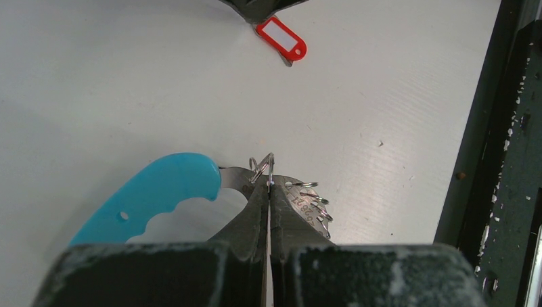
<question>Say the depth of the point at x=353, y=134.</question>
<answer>244 millimetres</answer>
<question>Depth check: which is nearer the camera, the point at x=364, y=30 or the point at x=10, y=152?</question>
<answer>the point at x=10, y=152</answer>
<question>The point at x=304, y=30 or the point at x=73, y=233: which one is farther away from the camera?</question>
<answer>the point at x=304, y=30</answer>
